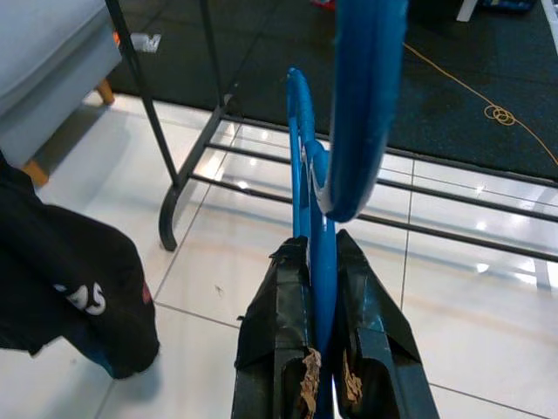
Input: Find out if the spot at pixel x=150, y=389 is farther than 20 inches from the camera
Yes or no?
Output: Yes.
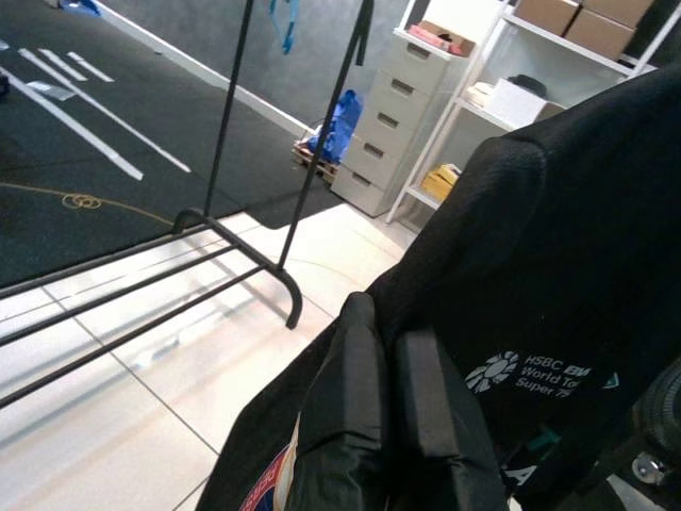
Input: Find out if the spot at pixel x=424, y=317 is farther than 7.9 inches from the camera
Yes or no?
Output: No.
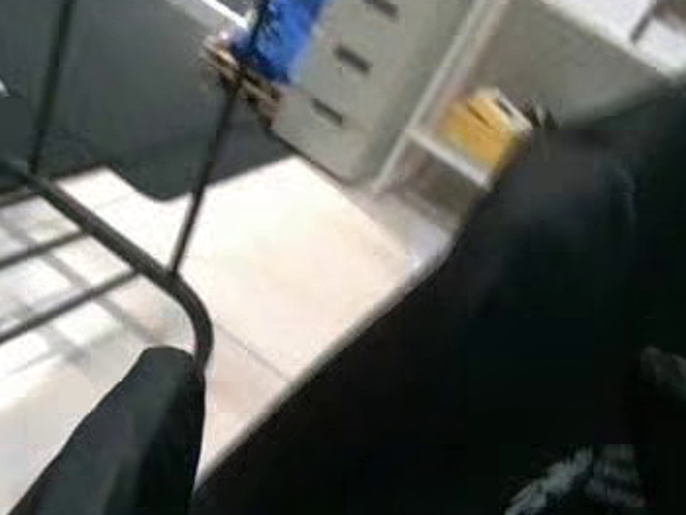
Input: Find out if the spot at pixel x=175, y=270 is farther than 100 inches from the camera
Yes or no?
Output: No.
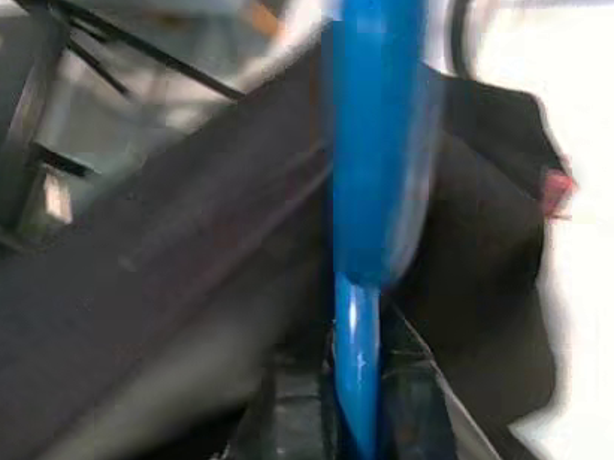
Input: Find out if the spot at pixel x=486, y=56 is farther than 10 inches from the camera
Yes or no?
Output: Yes.
